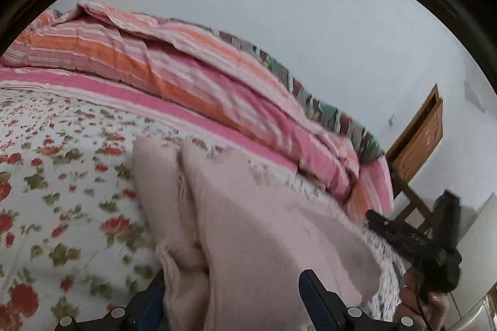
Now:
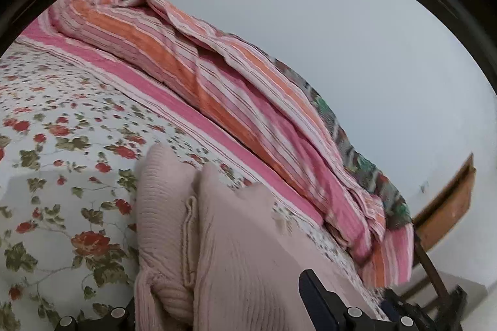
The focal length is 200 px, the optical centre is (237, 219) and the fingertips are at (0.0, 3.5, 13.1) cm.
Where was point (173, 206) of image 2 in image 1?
[167, 185]
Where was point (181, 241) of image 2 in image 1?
[181, 210]
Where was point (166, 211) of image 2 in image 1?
[162, 191]
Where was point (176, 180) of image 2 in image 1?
[162, 163]
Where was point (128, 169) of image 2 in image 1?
[120, 164]
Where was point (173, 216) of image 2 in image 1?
[169, 193]
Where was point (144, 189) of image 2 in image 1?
[140, 178]
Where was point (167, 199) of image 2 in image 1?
[160, 181]
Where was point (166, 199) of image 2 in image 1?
[159, 181]
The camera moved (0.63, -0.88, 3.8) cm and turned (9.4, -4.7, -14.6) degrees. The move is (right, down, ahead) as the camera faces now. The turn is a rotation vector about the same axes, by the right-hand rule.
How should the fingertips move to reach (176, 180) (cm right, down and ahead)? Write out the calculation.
In image 1: (162, 163)
Lens distortion: too large to triangulate
Estimated depth ≈ 14.6 cm
Right of the camera ≈ -4.6 cm
Down from the camera ≈ -3.1 cm
Offset = (right, down, depth) - fingertips = (-4.6, -3.1, 14.6) - (0.0, 3.5, 13.1) = (-4.6, -6.6, 1.5) cm
Would the fingertips close on that exact spot? no
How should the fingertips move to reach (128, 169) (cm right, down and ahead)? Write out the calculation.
In image 1: (120, 164)
Lens distortion: significant, but it mostly cancels in the depth
Without the rotation = (120, 164) rotated by (-9.4, 4.7, 14.6) degrees = (157, 176)
Disparity in x = 157 - 128 = 29 px
Pixels from centre = 157 - 237 = -80 px
Depth = (focal length · move right - pixels from centre · move ahead) / disparity = (200 · 0.63 - (-80) · 3.8) / 29 = (126 - (-304)) / 29 = 430 / 29 = 14.8 cm
Right of the camera ≈ -9.3 cm
Down from the camera ≈ -4.3 cm
Offset = (right, down, depth) - fingertips = (-9.3, -4.3, 14.8) - (0.0, 3.5, 13.1) = (-9.3, -7.8, 1.7) cm
Would the fingertips close on that exact spot? no
